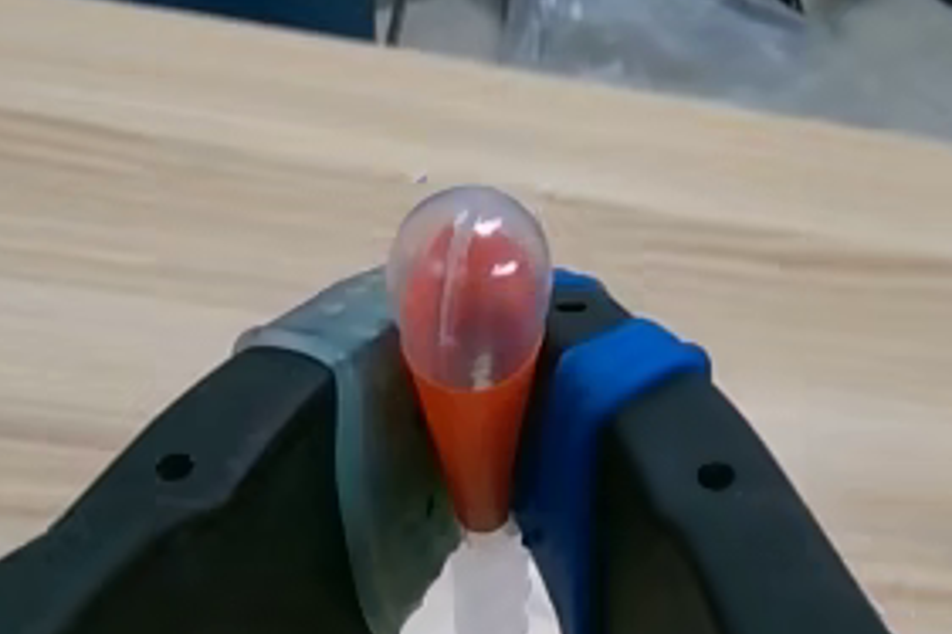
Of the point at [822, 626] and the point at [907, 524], the point at [907, 524] is lower.
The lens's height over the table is 34.2 cm.
